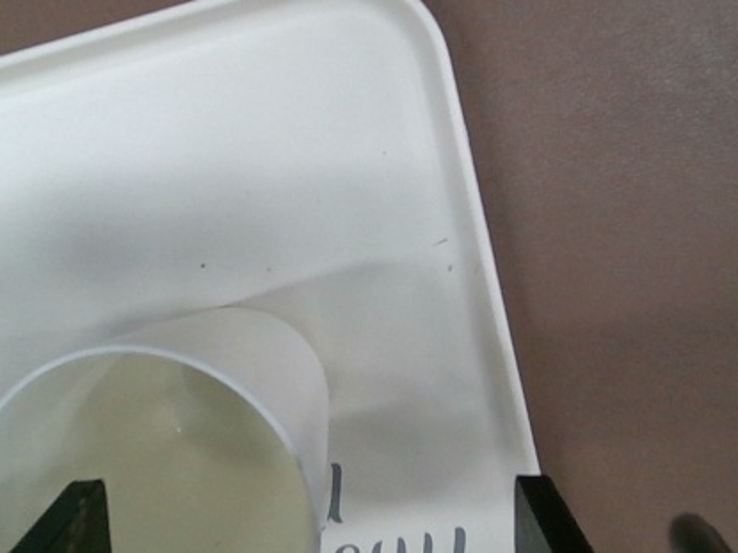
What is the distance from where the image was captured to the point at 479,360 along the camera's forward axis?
0.709 ft

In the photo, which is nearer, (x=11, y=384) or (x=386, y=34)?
(x=386, y=34)

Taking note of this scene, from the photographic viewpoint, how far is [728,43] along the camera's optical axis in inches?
7.74

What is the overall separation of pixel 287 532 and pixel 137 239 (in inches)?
3.97

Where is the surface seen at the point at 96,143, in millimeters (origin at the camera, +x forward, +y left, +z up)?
(214, 86, 42)

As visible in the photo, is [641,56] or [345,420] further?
[345,420]

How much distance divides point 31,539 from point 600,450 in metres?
0.164

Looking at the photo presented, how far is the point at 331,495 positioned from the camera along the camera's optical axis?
228 mm

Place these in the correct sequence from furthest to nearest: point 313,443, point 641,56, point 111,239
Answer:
1. point 111,239
2. point 641,56
3. point 313,443

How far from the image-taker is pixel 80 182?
0.217m

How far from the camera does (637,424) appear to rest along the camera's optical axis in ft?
0.714

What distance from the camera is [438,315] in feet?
0.704

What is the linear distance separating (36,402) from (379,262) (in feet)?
0.337

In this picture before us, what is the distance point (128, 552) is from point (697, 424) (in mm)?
170

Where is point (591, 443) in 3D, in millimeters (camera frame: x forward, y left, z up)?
(220, -70, -52)

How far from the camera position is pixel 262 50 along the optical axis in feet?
0.672

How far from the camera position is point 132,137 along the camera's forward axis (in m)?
0.213

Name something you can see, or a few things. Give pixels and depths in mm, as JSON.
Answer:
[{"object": "tray", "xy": [141, 128], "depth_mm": 212}]
